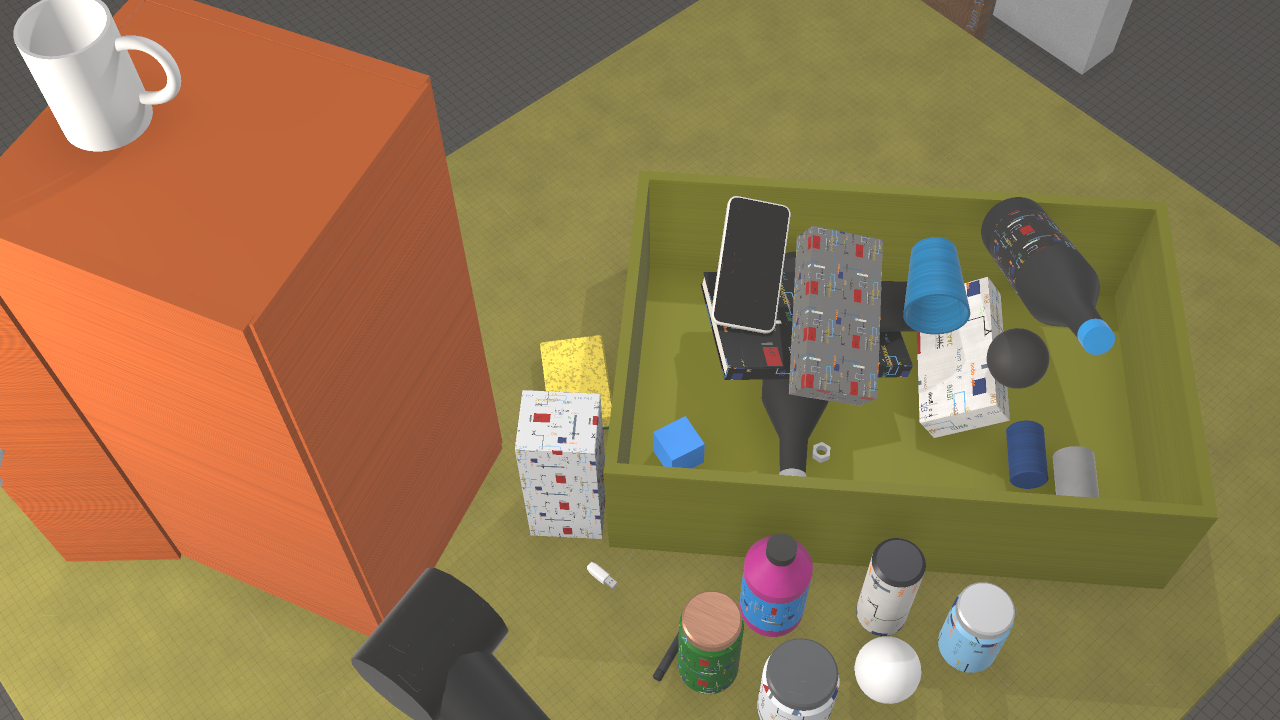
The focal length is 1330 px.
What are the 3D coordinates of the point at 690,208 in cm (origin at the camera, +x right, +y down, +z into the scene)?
(6.0, -17.9, 157.6)

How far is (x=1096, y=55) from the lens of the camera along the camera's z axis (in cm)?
312.5

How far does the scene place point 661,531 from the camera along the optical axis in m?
1.43

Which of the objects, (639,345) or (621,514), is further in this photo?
(639,345)

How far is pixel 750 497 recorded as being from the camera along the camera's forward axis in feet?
4.41

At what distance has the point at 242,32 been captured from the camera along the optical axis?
1089 mm

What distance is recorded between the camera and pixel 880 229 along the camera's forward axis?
5.175ft

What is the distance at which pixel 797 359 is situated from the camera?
4.619 feet

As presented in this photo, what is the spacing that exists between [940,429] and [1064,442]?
14.7 centimetres

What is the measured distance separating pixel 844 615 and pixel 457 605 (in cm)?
73.9

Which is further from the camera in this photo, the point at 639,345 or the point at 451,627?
the point at 639,345

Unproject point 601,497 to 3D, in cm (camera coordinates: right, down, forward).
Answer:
(-4.2, 14.8, 143.6)

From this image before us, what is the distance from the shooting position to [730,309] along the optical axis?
1.47 m

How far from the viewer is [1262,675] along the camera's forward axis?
92.01 inches

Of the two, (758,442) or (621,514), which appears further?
(758,442)

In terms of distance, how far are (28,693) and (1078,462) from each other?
1147 mm

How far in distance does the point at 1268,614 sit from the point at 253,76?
1152 mm
